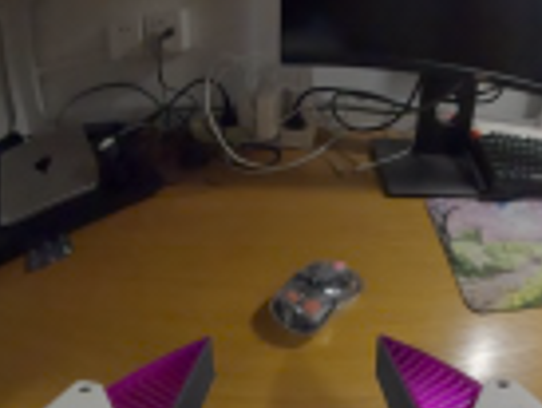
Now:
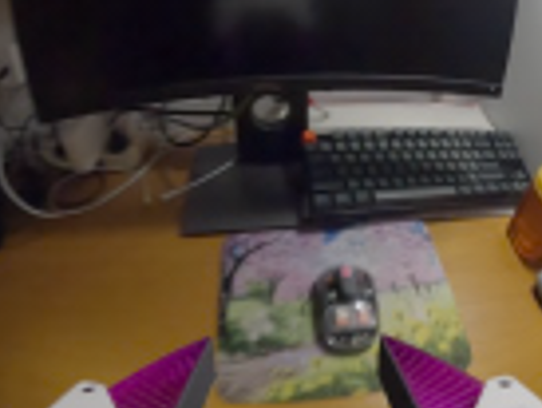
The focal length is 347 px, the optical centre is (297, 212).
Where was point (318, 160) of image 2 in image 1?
[489, 149]
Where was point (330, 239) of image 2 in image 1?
[502, 207]
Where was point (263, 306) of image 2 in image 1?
[477, 245]
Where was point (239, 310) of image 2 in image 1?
[461, 247]
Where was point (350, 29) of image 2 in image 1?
[529, 51]
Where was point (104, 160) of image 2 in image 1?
[282, 135]
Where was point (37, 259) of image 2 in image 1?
[221, 206]
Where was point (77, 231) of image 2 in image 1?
[268, 186]
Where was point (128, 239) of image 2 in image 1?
[333, 196]
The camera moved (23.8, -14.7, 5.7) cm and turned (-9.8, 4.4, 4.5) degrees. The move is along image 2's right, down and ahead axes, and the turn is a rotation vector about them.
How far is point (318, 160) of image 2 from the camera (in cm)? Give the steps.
Same point in image 1: (489, 149)
Lens distortion: too large to triangulate
Estimated depth: about 44.0 cm
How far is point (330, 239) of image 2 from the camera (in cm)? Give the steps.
Same point in image 1: (502, 207)
Lens distortion: too large to triangulate
Estimated depth: about 43.0 cm
